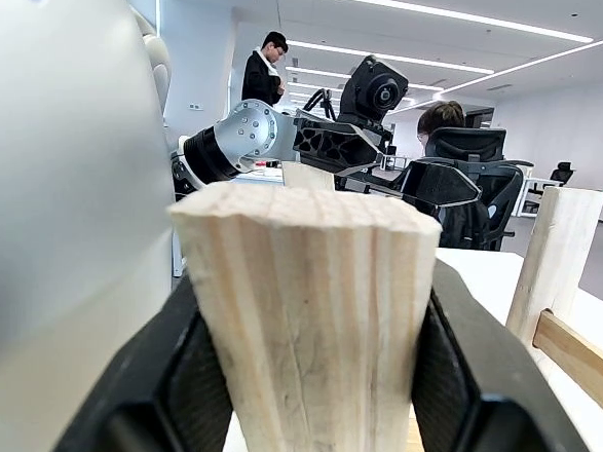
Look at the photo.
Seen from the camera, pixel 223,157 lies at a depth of 13.2 inches.
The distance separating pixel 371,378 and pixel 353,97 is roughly 9.2 inches.
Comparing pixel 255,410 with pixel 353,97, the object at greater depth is pixel 353,97.
